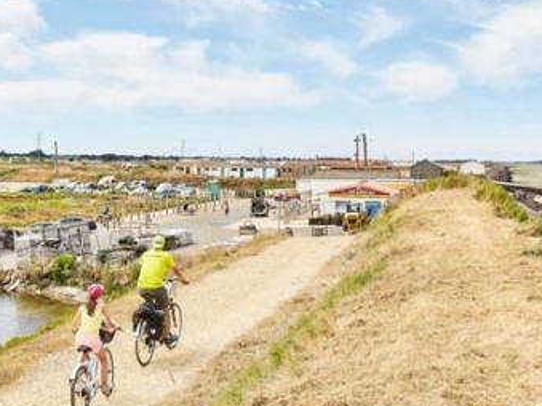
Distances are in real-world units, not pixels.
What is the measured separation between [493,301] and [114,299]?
16.0 meters

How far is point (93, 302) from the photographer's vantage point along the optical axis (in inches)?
474

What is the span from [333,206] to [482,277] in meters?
37.2

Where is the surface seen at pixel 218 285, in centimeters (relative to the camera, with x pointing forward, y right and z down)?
(2535, -177, 276)

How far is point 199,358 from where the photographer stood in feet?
51.2

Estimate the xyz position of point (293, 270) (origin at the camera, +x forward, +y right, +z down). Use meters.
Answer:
(28.68, 0.84, 2.58)

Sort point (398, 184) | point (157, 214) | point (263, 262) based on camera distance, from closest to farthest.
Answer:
point (263, 262)
point (398, 184)
point (157, 214)

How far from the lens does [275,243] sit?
39.1 meters

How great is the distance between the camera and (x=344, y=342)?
37.0ft

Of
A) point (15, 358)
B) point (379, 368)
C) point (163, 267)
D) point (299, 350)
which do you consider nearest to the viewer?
point (379, 368)

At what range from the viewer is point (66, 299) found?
3844cm

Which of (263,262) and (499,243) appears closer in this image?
(499,243)

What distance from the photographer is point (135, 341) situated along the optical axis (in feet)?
52.6

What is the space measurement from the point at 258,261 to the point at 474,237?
12638 millimetres

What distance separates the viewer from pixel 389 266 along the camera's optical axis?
60.0ft

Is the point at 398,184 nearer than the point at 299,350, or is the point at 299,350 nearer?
the point at 299,350

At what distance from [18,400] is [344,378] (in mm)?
7602

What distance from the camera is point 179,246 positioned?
5056cm

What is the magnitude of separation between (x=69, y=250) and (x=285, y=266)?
22533 mm

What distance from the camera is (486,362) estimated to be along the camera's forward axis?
9287 mm

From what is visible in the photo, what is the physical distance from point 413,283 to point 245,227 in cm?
3902

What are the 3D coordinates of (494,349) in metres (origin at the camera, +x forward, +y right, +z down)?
(9.77, 2.86, 1.87)

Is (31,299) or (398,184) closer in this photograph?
(31,299)
